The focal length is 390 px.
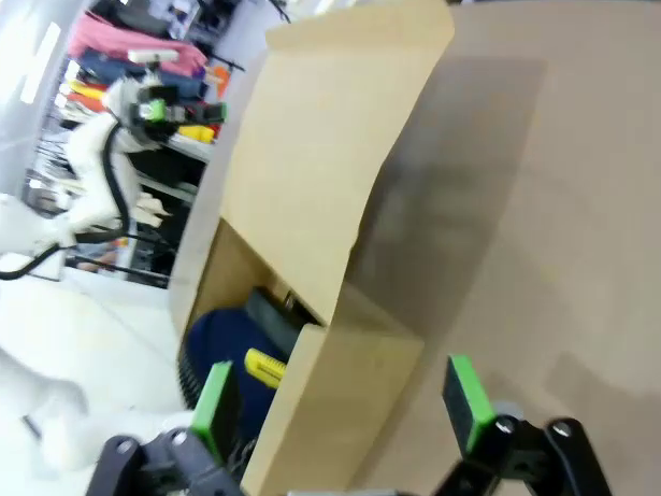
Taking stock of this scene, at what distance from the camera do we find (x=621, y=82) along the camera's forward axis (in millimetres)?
170

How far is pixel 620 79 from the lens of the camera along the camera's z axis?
171 mm

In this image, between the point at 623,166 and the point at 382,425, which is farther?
the point at 382,425

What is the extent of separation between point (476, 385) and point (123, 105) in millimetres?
609

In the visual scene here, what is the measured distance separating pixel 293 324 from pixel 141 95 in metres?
0.436

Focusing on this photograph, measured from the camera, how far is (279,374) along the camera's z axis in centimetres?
32.0

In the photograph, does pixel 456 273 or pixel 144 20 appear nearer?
pixel 456 273

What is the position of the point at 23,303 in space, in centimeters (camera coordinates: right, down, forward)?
(-143.6, 25.2, 140.1)

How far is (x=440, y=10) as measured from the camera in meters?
0.186

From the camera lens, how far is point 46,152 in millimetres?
1555

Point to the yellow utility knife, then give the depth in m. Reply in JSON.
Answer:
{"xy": [264, 366], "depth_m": 0.332}

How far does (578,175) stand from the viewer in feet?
0.623

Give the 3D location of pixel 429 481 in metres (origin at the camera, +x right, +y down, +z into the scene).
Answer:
(0.065, 0.154, 0.220)

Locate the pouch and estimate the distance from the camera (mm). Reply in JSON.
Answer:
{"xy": [218, 338], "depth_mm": 371}

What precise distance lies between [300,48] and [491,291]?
0.845 feet

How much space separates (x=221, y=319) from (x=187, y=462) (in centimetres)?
32.1

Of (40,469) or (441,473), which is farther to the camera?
(40,469)

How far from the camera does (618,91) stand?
17.2 cm

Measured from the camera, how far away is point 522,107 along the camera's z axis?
0.229 m

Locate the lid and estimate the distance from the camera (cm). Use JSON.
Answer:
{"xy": [325, 172], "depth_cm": 24.3}
